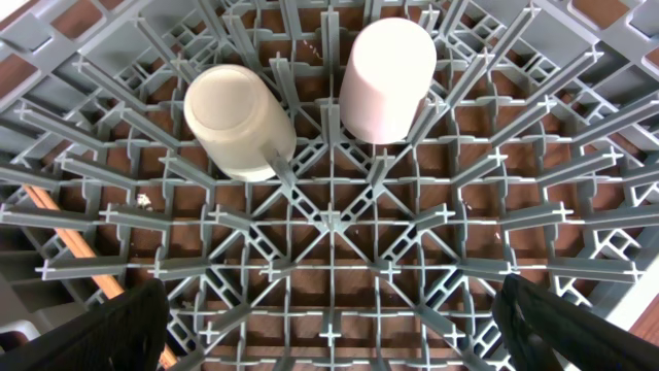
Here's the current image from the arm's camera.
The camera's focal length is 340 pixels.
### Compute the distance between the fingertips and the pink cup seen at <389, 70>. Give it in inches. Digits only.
6.7

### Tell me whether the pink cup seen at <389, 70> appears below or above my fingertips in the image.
above

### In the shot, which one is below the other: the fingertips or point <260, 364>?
point <260, 364>

